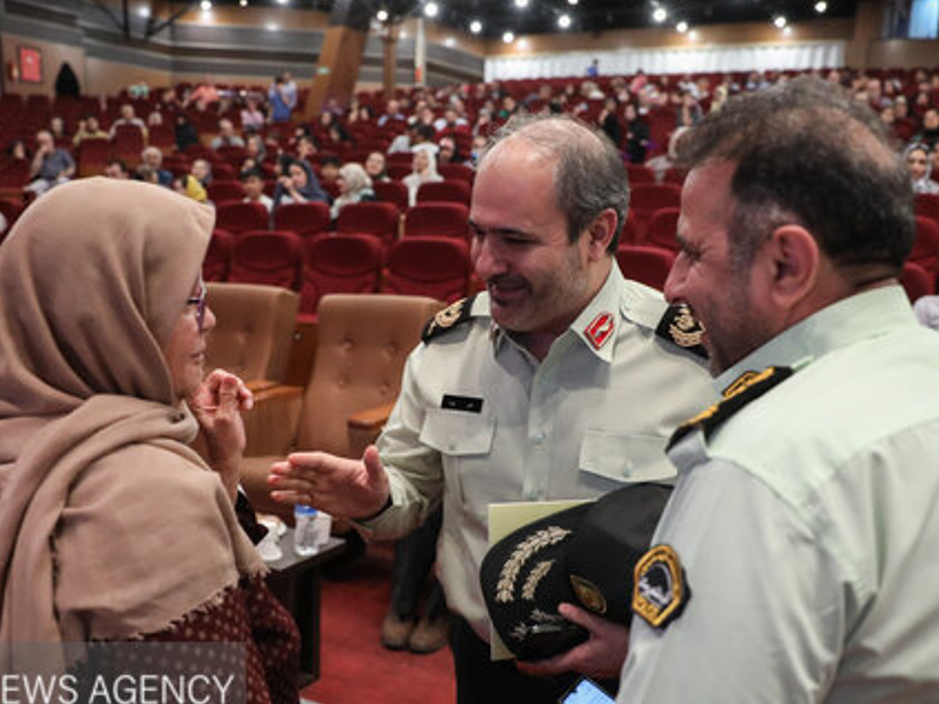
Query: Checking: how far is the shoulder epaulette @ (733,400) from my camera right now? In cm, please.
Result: 95.2cm
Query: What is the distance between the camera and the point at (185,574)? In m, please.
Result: 1.124m
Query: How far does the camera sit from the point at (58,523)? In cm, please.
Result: 111.9cm
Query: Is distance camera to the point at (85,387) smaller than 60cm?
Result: no
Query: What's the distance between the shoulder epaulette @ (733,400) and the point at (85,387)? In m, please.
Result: 0.652m
